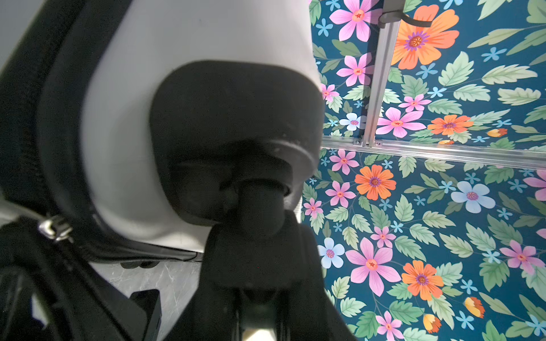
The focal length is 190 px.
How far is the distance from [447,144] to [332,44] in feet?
1.494

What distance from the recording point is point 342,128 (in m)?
0.662

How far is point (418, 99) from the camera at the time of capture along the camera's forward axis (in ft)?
1.550

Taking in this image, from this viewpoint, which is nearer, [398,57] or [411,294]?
[398,57]

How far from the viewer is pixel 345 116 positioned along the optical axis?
1.995 ft

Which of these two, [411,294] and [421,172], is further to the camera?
[421,172]

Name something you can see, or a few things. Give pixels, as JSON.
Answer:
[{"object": "white shell", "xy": [132, 148]}]

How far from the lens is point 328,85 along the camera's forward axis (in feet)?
1.729

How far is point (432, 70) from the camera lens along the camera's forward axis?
402mm

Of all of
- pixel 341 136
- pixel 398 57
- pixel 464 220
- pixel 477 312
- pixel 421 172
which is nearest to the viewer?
pixel 398 57

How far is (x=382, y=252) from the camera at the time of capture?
21.68 inches

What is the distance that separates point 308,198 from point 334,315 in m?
0.638

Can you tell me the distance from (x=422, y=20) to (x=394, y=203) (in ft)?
1.424

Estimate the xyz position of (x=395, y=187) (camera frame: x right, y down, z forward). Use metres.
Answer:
(0.410, 0.044, 0.588)

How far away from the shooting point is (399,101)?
0.493 meters

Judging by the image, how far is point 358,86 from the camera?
499mm

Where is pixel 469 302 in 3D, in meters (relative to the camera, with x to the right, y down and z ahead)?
(0.493, 0.290, 0.453)

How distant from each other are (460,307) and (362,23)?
2.129 feet
